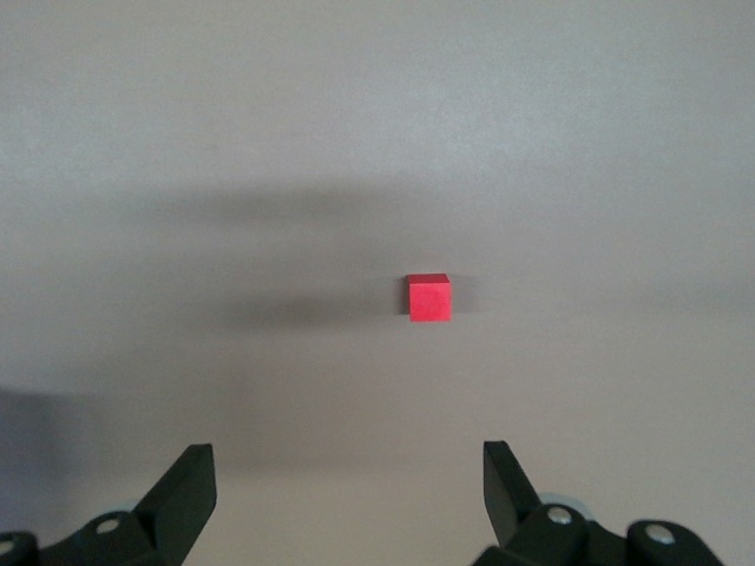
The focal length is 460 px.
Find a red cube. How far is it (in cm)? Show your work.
Position in the image: (428, 297)
Opposite edges: (408, 298), (451, 298)
Span in the image = 451 - 408 = 43 px
Actual span ≈ 3.7 cm
Distance from the camera = focal length * actual span / span in the image = 460 * 3.7 / 43 = 39.6 cm
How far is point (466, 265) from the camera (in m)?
0.421
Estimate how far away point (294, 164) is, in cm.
40.0
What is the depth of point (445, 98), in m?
0.383
